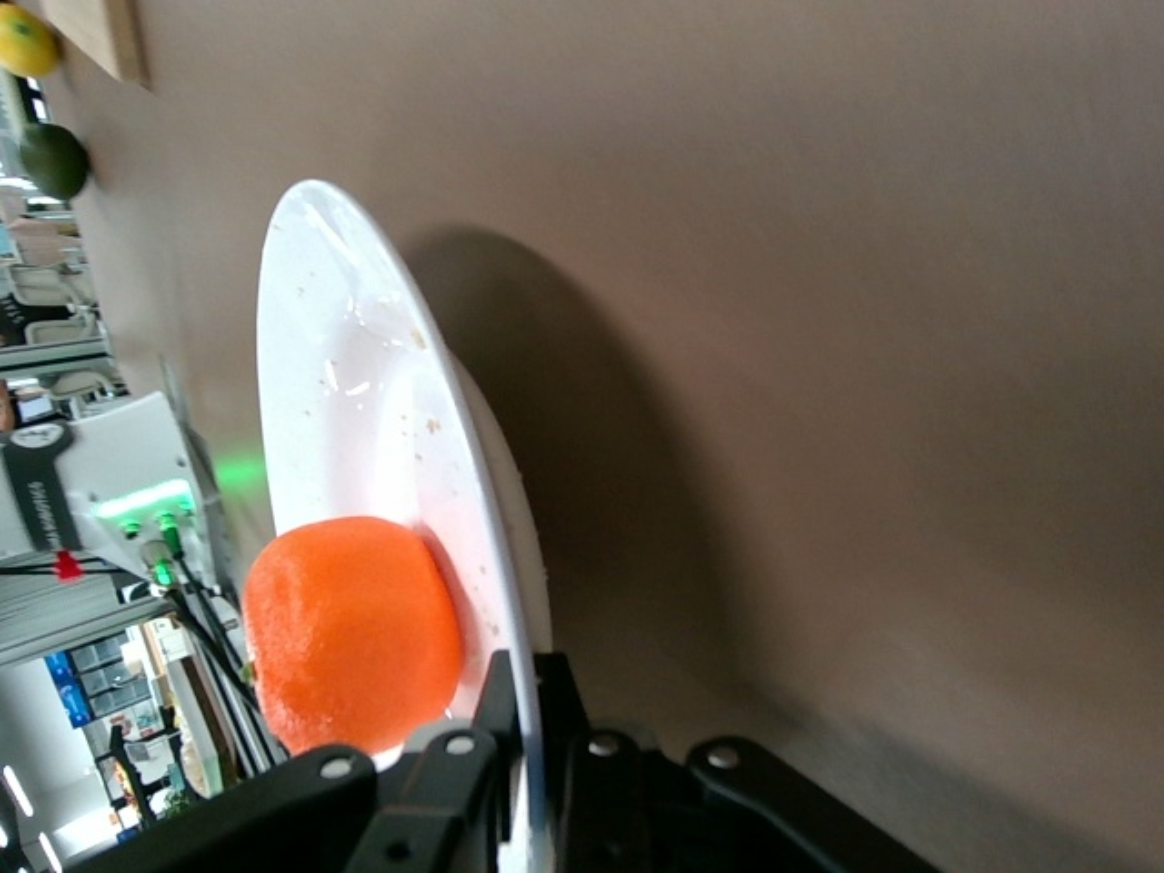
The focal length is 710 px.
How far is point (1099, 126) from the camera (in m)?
0.08
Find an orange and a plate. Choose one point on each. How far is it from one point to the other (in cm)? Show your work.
Orange: at (353, 635), depth ~ 20.3 cm
Plate: at (382, 428), depth ~ 24.5 cm
Gap across the image ~ 6.1 cm
Depth gap = 24.5 - 20.3 = 4.2 cm
Total distance = sqrt(gap across the image**2 + depth gap**2) = sqrt(6.1**2 + 4.2**2) = 7.4 cm
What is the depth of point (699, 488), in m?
0.15
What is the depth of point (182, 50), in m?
0.39
